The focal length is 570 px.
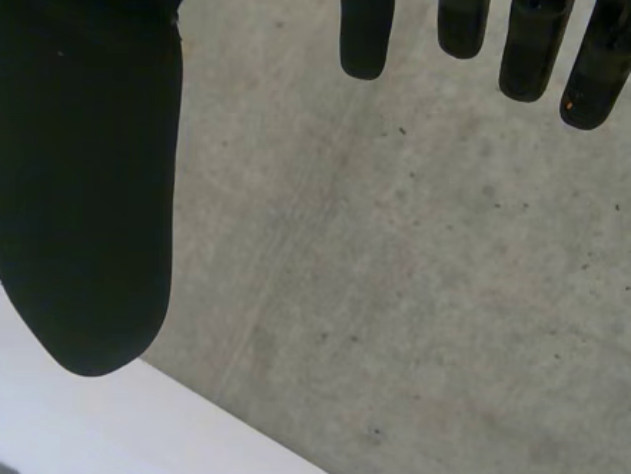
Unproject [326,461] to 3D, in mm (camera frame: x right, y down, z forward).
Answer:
(15, 284, 707)

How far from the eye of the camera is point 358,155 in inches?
27.85

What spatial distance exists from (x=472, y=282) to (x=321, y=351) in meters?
0.208

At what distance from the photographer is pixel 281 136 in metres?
0.739

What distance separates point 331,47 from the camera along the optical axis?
72.3 cm

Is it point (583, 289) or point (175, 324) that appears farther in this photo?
point (175, 324)

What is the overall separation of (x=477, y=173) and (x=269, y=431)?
41.8cm

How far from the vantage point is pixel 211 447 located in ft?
2.101

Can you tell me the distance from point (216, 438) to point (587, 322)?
45.0cm

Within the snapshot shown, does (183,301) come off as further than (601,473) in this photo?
Yes

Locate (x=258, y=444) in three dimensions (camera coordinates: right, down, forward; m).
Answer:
(-0.070, 0.256, 0.696)

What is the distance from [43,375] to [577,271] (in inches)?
24.01

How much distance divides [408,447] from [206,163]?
0.449 m

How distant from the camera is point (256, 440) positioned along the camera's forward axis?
70.7cm

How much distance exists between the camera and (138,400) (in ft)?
2.217

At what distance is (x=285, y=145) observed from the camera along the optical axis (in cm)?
73.8

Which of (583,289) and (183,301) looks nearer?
(583,289)

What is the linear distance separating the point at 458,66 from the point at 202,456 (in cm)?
53.5

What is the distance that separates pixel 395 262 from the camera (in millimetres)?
689

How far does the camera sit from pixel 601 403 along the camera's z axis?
0.611m

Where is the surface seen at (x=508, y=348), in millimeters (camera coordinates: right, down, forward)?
(226, 131, 645)
